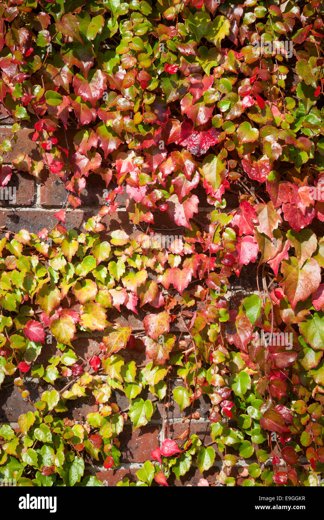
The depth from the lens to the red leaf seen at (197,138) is 62.5 cm.
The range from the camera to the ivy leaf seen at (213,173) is 63.4 cm.
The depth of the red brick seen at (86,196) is 66.5 cm.
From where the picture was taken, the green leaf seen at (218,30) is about 61.3 cm away.
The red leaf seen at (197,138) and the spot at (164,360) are 38.0 cm apart.
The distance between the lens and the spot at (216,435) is 65.9 cm.
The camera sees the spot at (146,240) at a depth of 63.1 cm.
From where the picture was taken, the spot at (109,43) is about 63.5 cm away.
